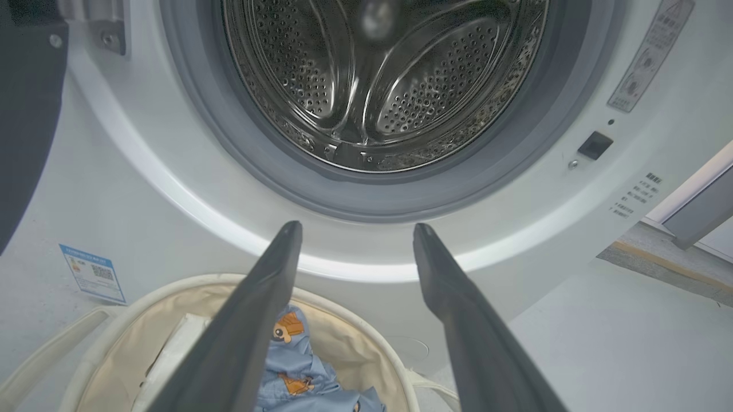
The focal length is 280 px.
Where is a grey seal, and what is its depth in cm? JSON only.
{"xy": [515, 171], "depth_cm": 25.1}
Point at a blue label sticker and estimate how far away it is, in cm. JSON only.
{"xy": [91, 274], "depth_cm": 33.0}
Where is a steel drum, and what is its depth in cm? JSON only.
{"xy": [378, 86], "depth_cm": 49.4}
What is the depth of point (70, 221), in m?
0.276
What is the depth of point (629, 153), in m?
0.231
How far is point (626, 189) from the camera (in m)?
0.240
